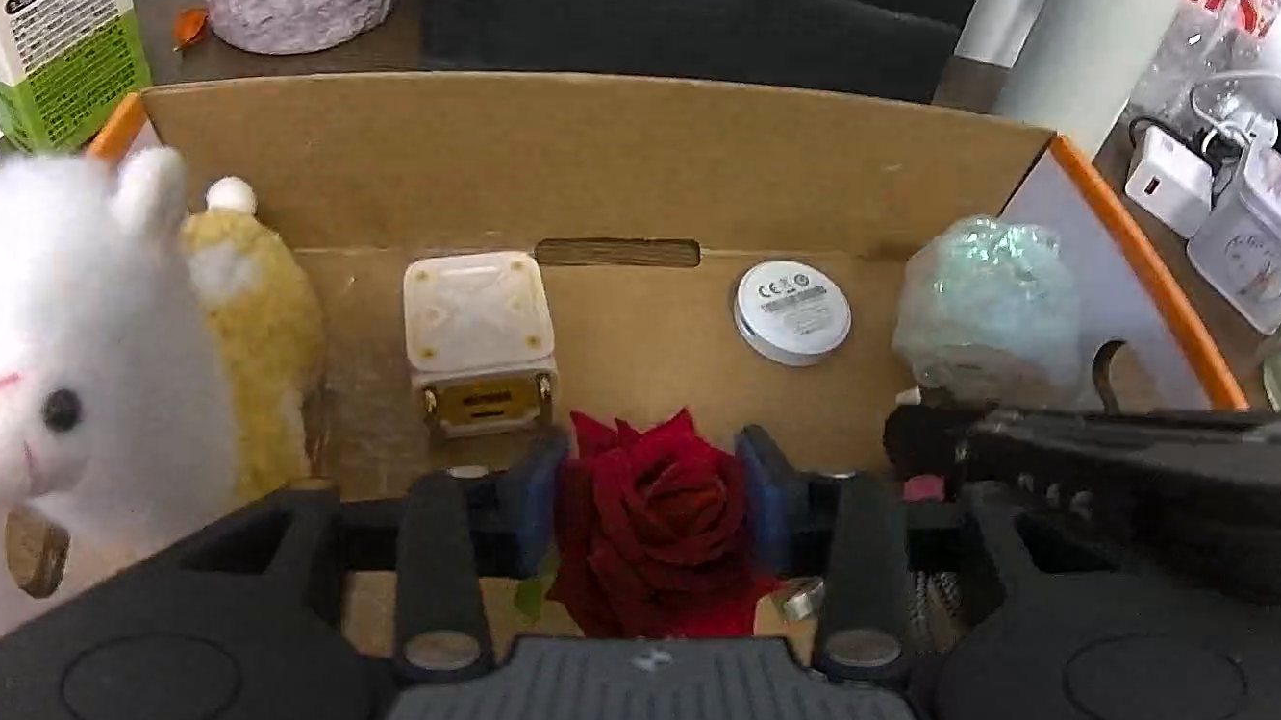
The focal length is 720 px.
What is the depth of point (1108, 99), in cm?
29.6
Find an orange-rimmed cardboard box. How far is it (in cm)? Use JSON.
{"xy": [588, 160], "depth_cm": 22.9}
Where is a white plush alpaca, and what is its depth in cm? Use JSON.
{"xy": [68, 371], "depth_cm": 8.0}
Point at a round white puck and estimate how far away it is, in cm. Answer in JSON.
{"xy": [791, 301], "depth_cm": 23.8}
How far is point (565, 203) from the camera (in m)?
0.239
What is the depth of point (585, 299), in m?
0.235
